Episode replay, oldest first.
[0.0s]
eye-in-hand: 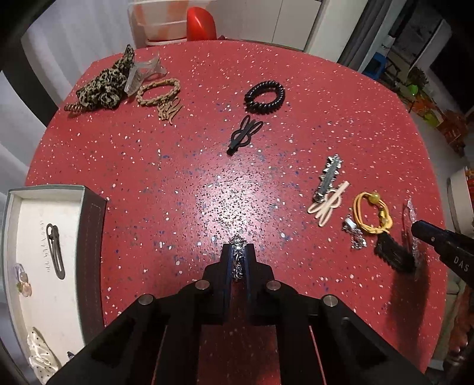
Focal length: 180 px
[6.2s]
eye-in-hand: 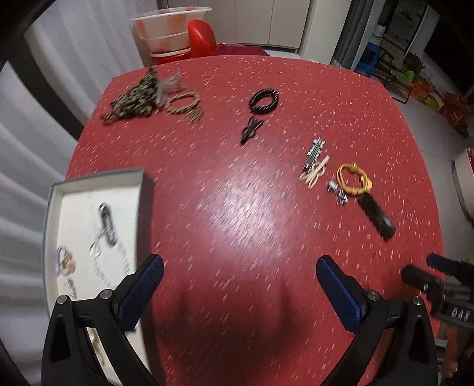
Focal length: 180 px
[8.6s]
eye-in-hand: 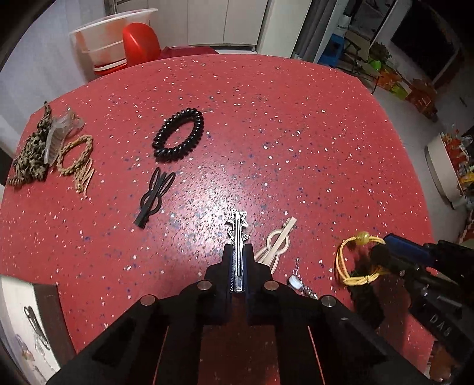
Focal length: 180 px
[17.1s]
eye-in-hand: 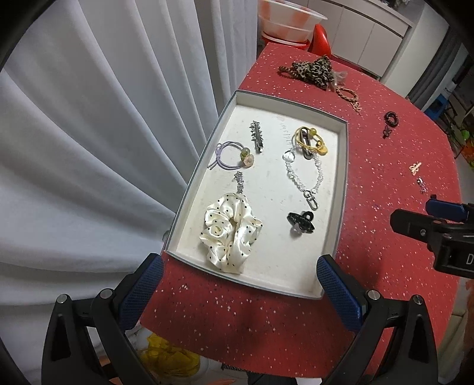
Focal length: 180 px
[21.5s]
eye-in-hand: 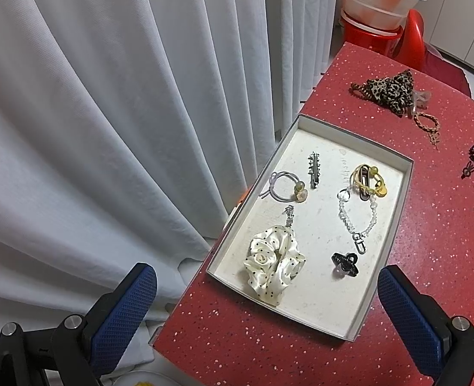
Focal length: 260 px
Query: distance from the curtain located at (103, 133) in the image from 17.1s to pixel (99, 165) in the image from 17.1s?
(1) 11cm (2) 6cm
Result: (2)
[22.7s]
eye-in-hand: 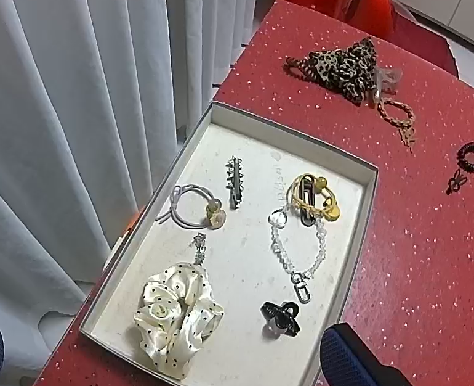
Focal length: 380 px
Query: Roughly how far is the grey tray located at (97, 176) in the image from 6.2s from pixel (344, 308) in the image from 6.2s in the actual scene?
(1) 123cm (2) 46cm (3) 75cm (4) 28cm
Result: (4)
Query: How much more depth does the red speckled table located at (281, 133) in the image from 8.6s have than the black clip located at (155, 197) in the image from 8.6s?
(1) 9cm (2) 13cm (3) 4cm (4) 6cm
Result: (3)
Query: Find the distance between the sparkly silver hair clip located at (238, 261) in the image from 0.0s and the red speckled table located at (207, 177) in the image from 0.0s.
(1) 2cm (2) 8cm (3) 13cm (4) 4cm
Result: (2)
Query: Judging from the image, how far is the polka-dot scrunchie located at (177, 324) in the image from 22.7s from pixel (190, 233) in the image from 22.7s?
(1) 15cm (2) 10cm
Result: (2)
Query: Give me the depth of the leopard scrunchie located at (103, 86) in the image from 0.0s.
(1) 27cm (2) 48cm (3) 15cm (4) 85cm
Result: (3)
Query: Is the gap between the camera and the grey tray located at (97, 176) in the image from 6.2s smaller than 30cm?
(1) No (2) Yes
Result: (2)
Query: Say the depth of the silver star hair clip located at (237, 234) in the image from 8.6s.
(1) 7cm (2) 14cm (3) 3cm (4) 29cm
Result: (2)
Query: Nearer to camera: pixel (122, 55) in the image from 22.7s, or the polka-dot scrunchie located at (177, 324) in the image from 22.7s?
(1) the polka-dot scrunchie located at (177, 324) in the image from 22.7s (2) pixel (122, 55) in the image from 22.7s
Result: (1)
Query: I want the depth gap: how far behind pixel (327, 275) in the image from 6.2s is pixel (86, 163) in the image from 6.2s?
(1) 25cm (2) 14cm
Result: (2)
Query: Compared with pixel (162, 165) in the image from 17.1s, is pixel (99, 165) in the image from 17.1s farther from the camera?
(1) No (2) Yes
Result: (1)
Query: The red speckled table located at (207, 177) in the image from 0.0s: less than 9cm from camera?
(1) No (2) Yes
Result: (1)
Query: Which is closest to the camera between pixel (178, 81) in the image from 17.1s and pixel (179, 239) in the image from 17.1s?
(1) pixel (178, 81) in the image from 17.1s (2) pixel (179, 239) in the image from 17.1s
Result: (2)
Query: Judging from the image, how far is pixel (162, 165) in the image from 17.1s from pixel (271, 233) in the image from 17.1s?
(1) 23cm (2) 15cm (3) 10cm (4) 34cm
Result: (4)
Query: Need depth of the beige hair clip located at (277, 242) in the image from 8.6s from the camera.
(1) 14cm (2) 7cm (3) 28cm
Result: (1)
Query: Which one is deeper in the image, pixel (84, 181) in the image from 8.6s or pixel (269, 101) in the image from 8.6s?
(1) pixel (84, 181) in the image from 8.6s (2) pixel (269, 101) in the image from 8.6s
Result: (2)
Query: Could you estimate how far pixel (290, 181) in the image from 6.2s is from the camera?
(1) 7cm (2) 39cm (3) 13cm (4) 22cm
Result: (4)
